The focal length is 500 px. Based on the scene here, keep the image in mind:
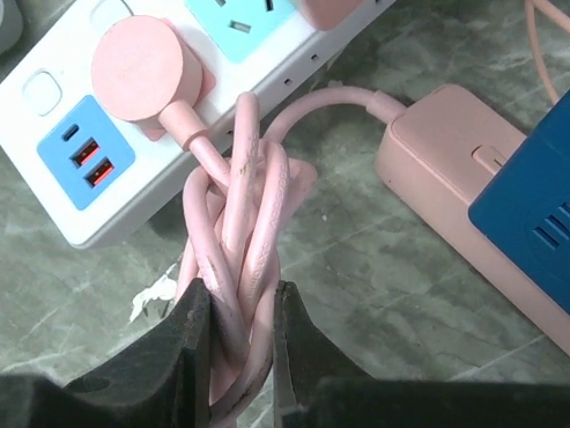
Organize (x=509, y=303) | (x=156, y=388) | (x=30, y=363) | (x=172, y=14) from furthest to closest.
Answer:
(x=30, y=363) → (x=509, y=303) → (x=172, y=14) → (x=156, y=388)

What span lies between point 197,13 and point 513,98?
137mm

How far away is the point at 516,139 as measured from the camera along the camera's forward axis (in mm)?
189

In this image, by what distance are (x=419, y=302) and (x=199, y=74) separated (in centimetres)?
13.4

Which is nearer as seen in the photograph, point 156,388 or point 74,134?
point 156,388

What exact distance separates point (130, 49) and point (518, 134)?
0.470 ft

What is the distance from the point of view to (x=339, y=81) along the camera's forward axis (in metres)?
0.233

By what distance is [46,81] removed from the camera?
7.71 inches

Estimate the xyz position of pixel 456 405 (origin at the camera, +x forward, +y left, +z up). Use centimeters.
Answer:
(3.2, -1.1, -1.2)

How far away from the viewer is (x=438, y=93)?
0.202 m

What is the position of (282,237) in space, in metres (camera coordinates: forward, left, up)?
(0.236, 0.001, -0.011)

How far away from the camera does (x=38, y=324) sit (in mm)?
259

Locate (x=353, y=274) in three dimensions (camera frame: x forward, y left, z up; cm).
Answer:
(22.9, -3.1, -2.8)

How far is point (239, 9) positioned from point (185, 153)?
0.176 ft

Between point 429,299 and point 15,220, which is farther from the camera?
point 15,220

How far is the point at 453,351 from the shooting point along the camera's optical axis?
0.718 feet

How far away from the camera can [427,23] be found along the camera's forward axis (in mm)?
227

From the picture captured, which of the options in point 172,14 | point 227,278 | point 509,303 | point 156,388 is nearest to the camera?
point 156,388

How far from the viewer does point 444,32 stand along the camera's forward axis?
226 mm

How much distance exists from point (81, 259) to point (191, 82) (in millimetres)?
132

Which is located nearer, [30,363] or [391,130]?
[391,130]

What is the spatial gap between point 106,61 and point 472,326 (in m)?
0.180

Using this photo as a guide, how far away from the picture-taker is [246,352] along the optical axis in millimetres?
130
